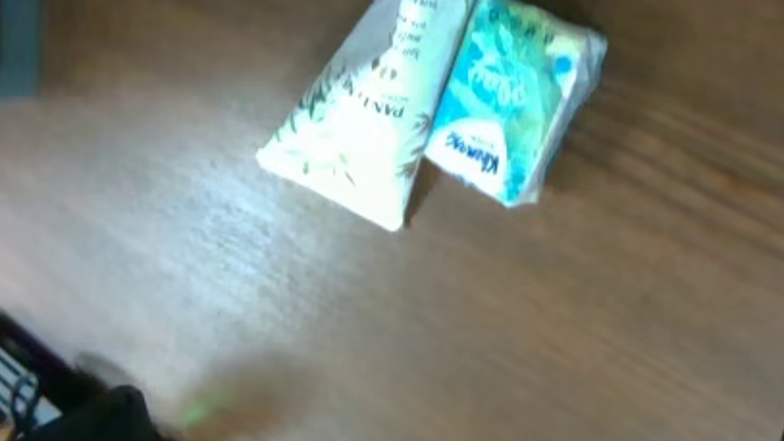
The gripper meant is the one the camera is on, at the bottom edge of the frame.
In the wrist camera, up or down from the end effector centerline, how far is the teal tissue pack @ (522, 81)?
Moving 0.011 meters up aligns it.
If the jaws kept going straight ahead, would they pass within 0.03 meters of the white tube @ (345, 147)?
no
Would the hand remain short of the white tube @ (345, 147) following a 0.13 meters forward move along its axis?
yes
Along the tool's pointing axis, how far past the tip is the teal tissue pack @ (522, 81)?
0.163 meters in the pointing direction.
Would you say the teal tissue pack @ (522, 81) is left or right of the gripper?
I'd say right.
